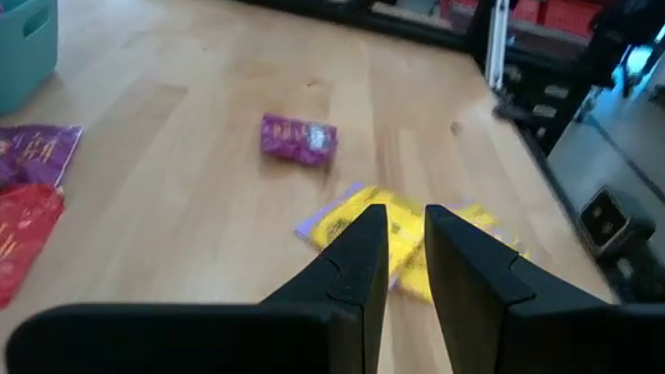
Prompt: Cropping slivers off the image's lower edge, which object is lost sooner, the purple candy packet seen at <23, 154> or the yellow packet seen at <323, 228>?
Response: The yellow packet.

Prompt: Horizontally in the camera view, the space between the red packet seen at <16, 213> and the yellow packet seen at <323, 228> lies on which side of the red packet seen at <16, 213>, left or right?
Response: Right.

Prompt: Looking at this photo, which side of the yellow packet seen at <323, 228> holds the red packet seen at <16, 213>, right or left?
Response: Left.

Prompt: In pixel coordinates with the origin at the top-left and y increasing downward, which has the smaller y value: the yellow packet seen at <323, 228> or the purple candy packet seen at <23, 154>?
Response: The purple candy packet.

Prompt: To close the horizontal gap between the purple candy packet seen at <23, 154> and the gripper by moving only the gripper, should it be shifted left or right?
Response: Left.

